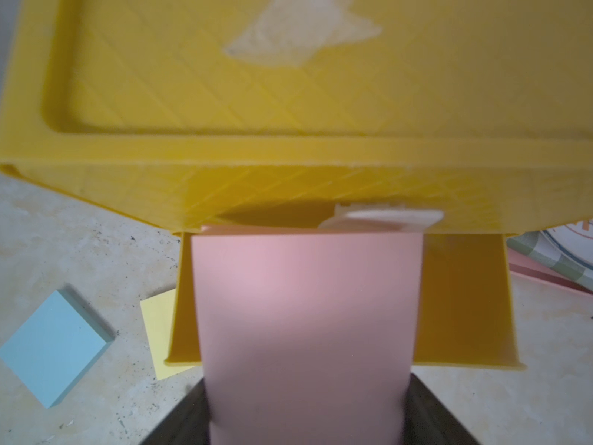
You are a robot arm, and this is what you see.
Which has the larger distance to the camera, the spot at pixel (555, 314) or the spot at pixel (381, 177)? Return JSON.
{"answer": "spot at pixel (555, 314)"}
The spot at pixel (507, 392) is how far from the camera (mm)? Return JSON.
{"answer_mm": 238}
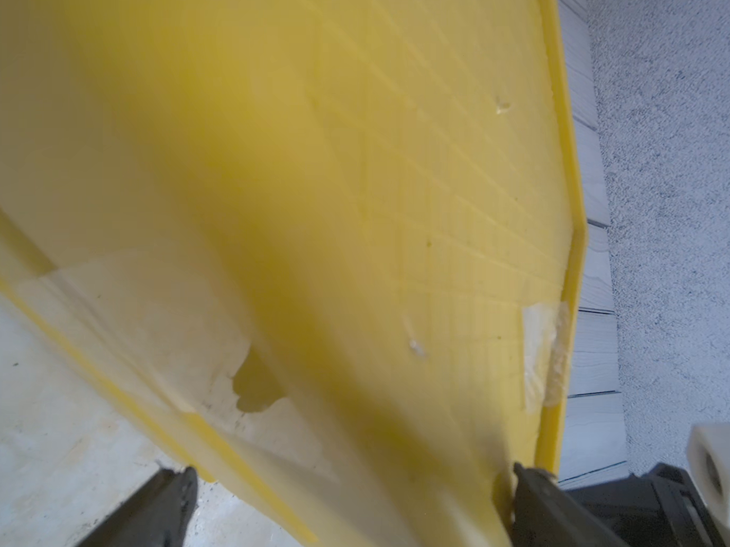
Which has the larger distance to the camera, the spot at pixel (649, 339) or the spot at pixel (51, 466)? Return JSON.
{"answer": "spot at pixel (649, 339)"}
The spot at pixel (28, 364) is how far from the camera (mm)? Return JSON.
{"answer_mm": 169}
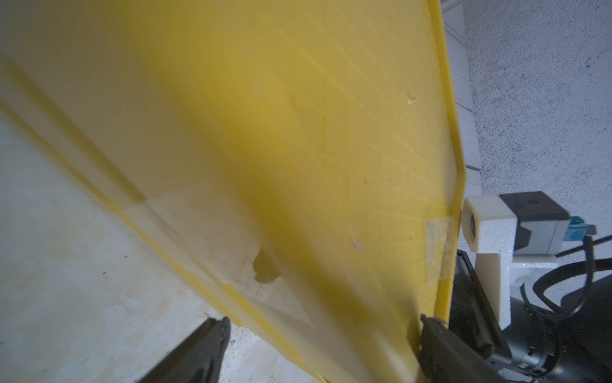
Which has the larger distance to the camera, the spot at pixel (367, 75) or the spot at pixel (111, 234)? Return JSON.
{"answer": "spot at pixel (111, 234)"}
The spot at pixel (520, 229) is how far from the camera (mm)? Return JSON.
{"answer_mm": 143}
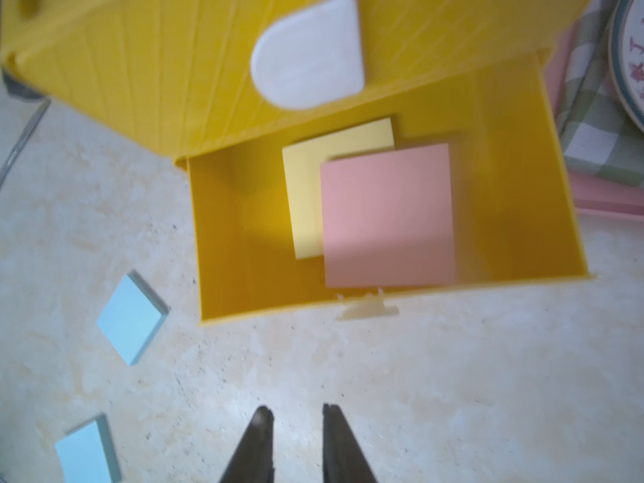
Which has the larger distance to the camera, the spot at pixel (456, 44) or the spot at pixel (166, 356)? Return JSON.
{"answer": "spot at pixel (166, 356)"}
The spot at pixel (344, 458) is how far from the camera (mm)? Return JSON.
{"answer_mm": 67}
